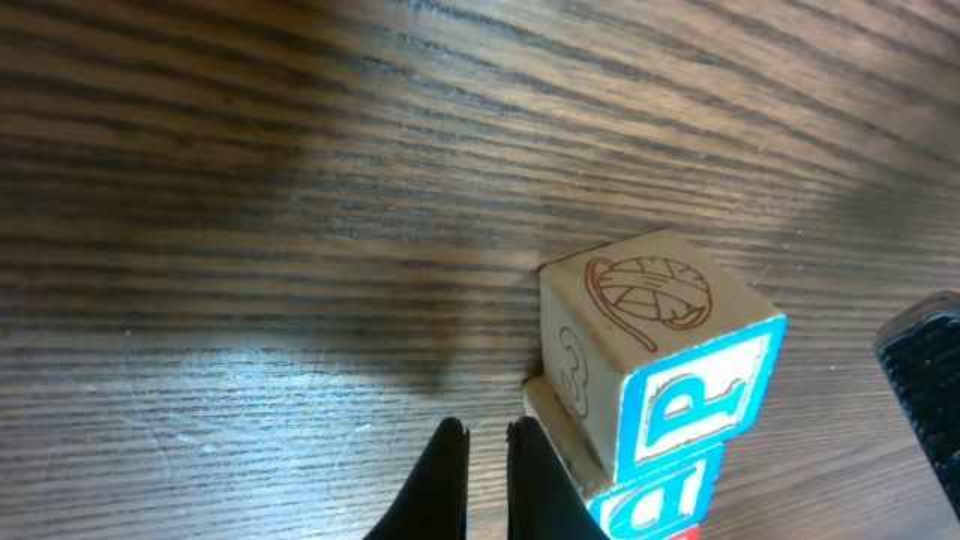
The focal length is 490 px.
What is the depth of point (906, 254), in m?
0.135
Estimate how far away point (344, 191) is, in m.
0.073
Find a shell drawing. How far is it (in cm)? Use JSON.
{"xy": [645, 287], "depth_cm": 8.4}
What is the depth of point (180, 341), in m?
0.077
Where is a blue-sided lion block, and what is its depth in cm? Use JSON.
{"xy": [662, 335], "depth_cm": 7.5}
